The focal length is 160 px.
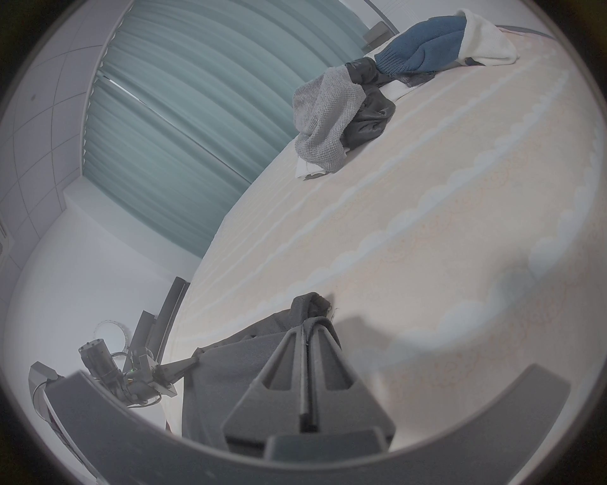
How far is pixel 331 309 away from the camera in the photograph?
117mm

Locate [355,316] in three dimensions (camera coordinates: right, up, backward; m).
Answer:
(0.034, -0.049, -0.101)

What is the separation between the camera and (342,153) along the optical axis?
21.2 centimetres

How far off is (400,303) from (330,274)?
0.063 m

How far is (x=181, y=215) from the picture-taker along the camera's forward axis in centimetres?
178.6

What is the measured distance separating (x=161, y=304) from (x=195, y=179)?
1783 millimetres

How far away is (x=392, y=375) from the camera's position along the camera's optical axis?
2.54 inches

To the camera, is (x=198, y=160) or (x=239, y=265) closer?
(x=239, y=265)

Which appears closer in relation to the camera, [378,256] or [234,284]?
[378,256]

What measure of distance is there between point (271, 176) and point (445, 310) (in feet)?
2.442

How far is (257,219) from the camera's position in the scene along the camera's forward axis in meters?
0.428

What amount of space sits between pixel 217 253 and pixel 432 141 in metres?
0.746

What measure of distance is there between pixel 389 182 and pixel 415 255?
81 millimetres

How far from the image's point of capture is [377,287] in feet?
0.330

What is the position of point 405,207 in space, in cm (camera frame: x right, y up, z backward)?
(7.9, 2.8, -11.4)

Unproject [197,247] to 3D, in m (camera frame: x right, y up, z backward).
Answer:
(-1.598, -0.071, -2.213)

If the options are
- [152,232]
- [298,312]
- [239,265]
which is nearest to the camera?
[298,312]

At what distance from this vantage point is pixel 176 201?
1.633 meters

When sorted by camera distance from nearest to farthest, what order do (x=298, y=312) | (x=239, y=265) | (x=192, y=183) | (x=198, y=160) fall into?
(x=298, y=312), (x=239, y=265), (x=198, y=160), (x=192, y=183)

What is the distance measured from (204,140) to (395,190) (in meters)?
1.688

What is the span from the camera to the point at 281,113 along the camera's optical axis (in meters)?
1.085

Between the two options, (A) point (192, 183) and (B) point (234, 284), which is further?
(A) point (192, 183)

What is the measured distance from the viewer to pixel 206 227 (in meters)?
1.932
